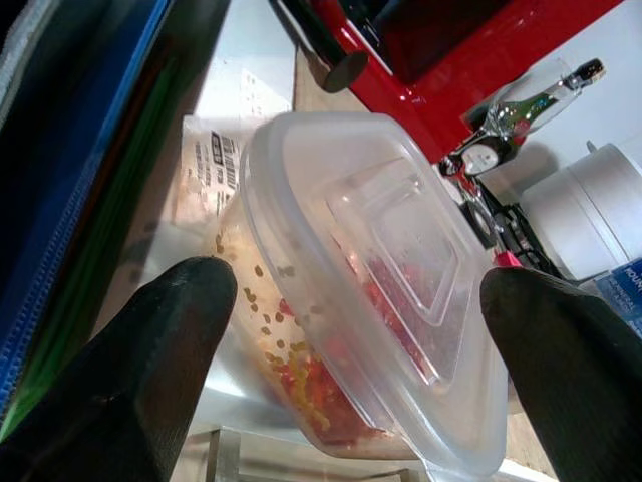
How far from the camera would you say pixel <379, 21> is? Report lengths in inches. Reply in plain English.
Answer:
The estimated depth of pixel <379, 21> from the camera is 19.6 inches.
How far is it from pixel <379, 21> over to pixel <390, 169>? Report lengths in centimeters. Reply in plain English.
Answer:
Pixel <390, 169> lies at a distance from pixel <379, 21> of about 36.3 centimeters.
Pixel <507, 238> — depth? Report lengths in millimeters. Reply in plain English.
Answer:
From the viewpoint of this photo, pixel <507, 238> is 655 millimeters away.
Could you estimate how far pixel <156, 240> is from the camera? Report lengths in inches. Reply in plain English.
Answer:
The camera sees pixel <156, 240> at a depth of 6.1 inches.
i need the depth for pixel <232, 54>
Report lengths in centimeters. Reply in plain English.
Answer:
From the lens, pixel <232, 54> is about 27.1 centimeters away.
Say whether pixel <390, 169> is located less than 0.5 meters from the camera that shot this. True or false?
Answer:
true
